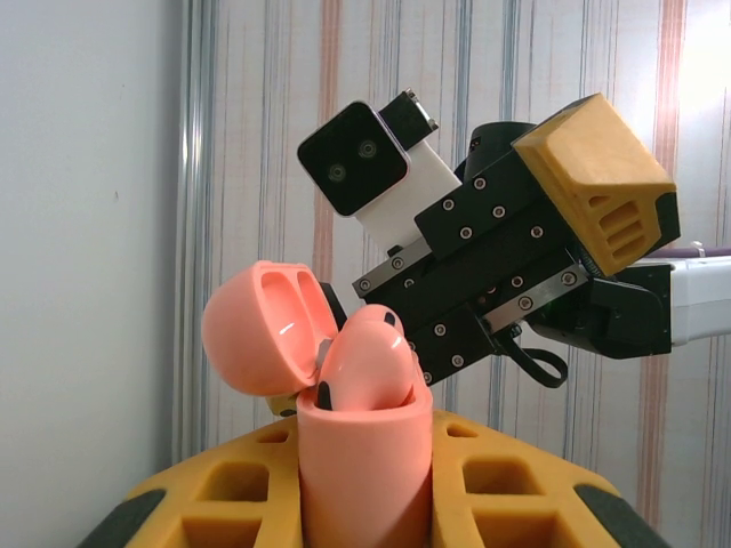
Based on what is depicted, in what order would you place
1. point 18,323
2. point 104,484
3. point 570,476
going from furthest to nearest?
point 104,484, point 18,323, point 570,476

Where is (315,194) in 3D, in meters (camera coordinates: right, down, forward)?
(-0.079, -0.134, 0.782)

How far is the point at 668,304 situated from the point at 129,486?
87.4cm

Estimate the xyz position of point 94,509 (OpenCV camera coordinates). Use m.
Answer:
(-0.434, 0.388, 0.716)

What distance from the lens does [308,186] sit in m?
0.79

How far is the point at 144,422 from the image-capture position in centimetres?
81.7

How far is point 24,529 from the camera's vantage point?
603 mm

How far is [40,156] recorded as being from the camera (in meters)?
0.59

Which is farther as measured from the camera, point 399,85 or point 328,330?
point 399,85

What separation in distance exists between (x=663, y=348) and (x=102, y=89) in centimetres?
78.7

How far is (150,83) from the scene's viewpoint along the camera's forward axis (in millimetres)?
779

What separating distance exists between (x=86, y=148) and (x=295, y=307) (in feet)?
2.39

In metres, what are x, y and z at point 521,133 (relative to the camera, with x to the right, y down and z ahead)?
(0.093, -0.080, 0.256)

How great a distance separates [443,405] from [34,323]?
61.4cm

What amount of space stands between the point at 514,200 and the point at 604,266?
0.05 m

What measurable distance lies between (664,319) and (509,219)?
15.1cm

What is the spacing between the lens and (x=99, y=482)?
28.46 inches

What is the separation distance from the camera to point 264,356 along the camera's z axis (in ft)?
0.22

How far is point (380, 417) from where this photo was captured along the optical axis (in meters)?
0.06

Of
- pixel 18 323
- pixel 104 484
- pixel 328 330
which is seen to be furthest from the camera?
pixel 104 484

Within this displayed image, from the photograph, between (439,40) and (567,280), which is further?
(439,40)

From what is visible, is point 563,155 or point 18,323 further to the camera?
point 18,323

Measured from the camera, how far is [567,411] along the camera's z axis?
2.267 feet
